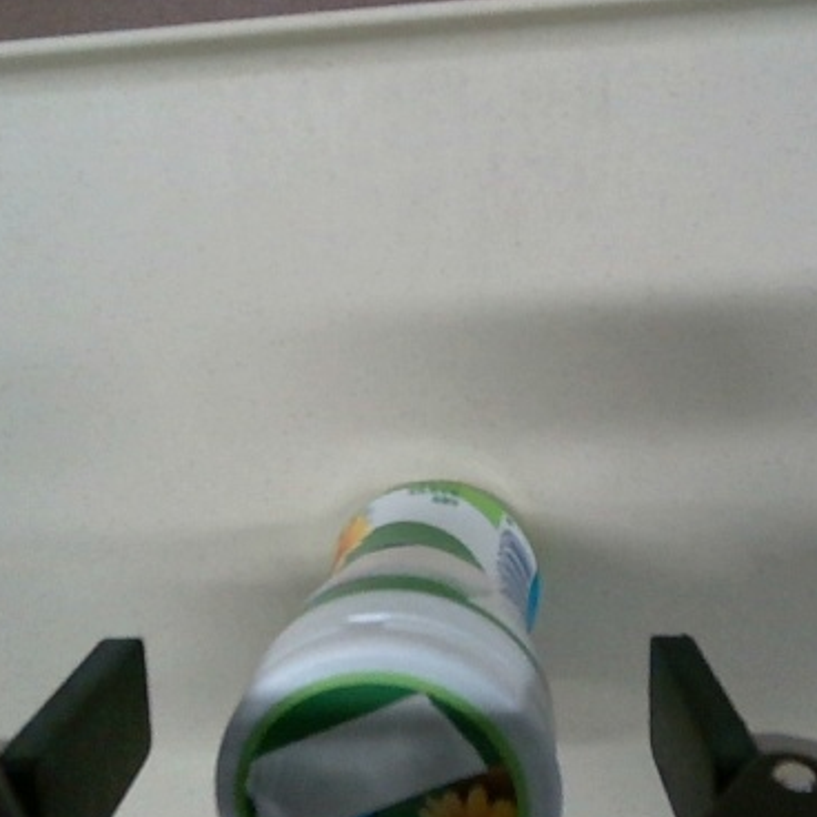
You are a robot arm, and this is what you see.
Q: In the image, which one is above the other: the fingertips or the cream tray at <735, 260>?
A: the cream tray at <735, 260>
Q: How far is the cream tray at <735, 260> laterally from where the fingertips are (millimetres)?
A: 74 mm to the right
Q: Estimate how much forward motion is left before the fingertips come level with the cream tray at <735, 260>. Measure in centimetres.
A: about 5.2 cm
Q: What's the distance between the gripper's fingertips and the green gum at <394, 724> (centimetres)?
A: about 3.3 cm
